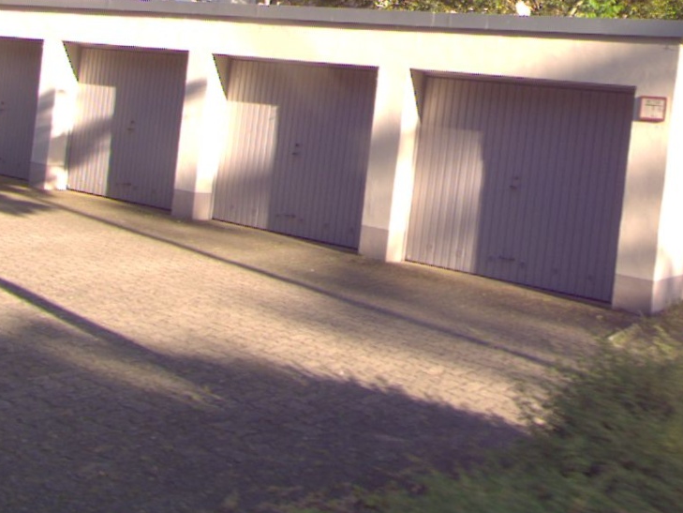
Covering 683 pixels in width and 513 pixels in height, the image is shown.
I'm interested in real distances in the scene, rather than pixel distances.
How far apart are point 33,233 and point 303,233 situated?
2.74 metres

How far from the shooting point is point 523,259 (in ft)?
29.0

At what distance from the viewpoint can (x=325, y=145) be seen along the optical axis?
10.4 meters

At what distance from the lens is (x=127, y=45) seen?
12.0m

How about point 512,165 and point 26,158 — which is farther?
point 26,158

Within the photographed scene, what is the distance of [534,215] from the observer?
345 inches

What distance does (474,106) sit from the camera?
30.0 ft

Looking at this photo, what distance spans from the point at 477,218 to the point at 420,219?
688 millimetres

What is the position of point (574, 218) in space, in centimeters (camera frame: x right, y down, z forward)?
(219, -34, 847)

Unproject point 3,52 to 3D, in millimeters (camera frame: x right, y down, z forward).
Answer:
(-4836, -2877, 14159)

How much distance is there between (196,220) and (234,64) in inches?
72.8

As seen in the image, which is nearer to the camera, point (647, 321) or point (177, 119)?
point (647, 321)

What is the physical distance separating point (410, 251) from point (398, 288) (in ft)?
4.56

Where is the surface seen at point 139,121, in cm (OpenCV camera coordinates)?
(-255, -169, 1233)

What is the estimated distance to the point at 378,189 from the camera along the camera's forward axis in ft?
31.4

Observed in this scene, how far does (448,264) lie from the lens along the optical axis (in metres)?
9.40

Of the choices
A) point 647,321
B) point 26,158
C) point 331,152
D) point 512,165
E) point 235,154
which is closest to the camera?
point 647,321

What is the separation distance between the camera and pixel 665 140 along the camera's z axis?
7.60m

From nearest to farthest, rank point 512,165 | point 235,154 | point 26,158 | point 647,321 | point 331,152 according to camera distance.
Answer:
1. point 647,321
2. point 512,165
3. point 331,152
4. point 235,154
5. point 26,158

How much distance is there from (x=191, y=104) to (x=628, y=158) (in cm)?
545

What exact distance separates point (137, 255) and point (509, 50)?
12.7 ft

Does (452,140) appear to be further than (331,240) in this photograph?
No

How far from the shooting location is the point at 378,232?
31.4ft
